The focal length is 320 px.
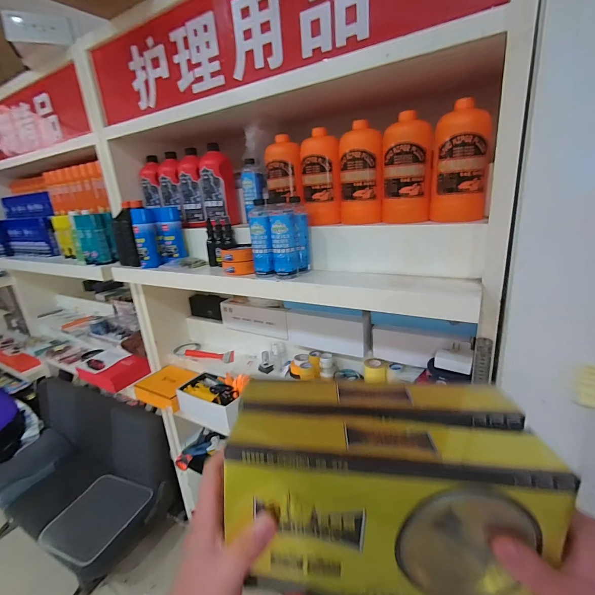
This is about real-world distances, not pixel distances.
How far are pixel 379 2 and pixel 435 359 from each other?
82.4 cm

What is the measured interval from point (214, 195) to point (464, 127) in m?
0.74

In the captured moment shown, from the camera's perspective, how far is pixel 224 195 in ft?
3.51

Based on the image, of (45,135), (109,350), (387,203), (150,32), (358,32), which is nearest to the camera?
(358,32)

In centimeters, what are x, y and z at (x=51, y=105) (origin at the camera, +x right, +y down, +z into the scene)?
(-98.9, -77.3, 129.1)

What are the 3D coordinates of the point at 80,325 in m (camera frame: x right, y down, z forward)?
(-1.192, 0.152, 1.759)

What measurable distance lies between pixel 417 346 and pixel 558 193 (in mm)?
535

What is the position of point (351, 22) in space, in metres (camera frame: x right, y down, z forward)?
(0.113, -0.571, 0.664)

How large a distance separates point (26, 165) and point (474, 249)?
2.04m

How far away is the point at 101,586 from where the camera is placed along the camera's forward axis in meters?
1.59

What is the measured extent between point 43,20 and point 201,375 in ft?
4.31

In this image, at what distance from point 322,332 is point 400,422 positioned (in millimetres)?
815

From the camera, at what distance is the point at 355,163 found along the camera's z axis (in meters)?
0.80

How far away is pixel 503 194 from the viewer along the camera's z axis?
609 mm

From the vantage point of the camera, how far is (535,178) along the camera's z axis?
55.5 centimetres

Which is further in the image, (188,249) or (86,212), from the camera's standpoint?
(86,212)

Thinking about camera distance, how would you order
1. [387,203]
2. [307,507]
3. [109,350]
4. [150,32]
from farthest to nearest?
1. [109,350]
2. [150,32]
3. [387,203]
4. [307,507]

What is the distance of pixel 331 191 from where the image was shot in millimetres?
867

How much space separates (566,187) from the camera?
1.697 feet

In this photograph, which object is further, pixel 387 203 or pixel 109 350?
pixel 109 350

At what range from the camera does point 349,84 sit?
0.86 meters

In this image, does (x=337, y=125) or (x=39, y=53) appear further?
(x=39, y=53)

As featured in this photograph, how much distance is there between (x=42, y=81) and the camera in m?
1.23
